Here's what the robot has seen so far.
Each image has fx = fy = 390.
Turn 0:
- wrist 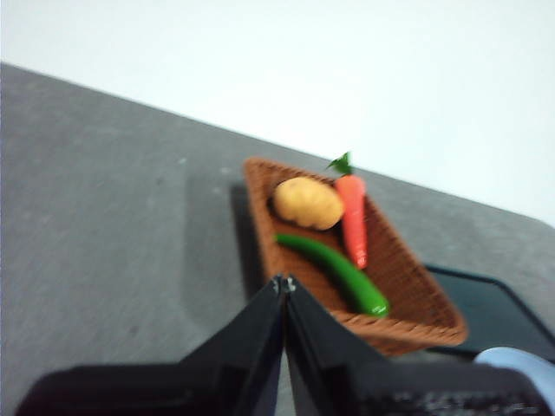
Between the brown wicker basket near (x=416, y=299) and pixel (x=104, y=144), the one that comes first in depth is the brown wicker basket near (x=416, y=299).
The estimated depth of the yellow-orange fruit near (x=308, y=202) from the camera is 490 mm.
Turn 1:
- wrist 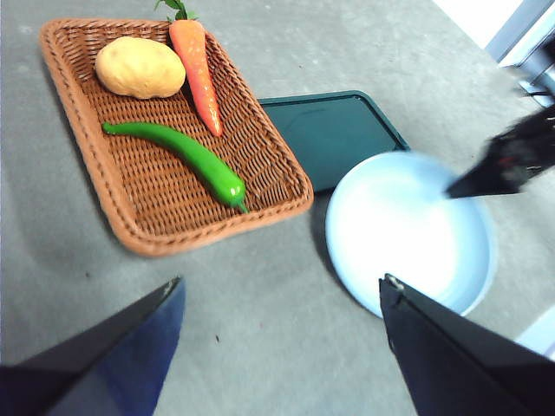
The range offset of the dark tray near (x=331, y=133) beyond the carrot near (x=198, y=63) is 111 mm.
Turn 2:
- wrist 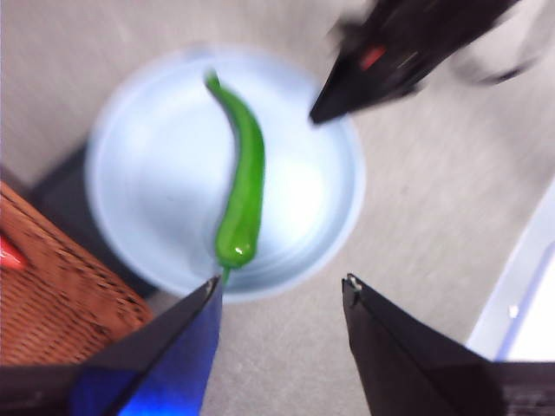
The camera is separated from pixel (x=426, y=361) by 78 mm.
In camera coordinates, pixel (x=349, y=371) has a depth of 353 mm.
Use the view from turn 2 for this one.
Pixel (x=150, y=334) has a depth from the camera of 90 mm.
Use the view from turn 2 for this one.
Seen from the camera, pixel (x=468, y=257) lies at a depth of 404 mm.
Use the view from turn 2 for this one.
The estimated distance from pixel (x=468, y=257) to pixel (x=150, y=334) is 384 mm.
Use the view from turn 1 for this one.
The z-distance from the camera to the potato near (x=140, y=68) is 415 mm.
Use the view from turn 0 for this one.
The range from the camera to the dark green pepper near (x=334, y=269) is 432 mm.
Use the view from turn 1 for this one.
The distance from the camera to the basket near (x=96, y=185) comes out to 319 mm.
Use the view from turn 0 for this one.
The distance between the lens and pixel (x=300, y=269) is 438 mm.
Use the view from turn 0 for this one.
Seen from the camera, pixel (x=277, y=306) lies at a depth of 108 mm.
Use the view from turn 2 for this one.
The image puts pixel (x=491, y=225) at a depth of 420 mm.
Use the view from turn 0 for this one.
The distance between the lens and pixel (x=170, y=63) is 697 mm.
